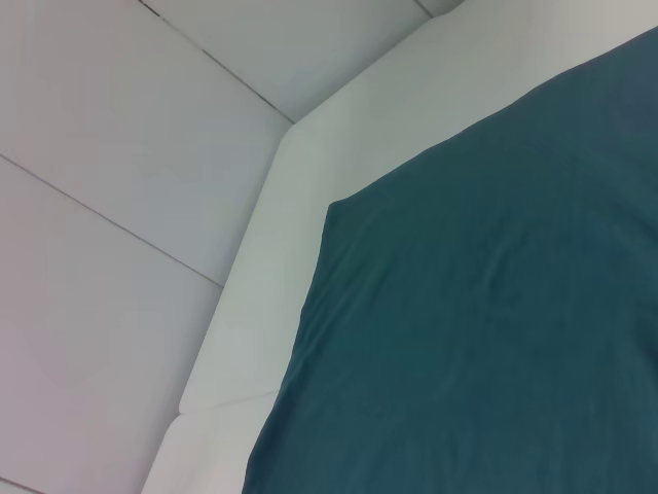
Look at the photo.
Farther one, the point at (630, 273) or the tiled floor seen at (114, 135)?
The tiled floor seen at (114, 135).
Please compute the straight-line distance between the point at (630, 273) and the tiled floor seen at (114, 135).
31.8 inches.
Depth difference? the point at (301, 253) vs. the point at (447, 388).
14.2 inches.
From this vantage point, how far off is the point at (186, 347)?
38.6 inches.
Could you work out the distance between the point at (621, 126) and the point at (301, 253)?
18.1 inches.
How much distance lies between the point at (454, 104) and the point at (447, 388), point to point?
15.2 inches.
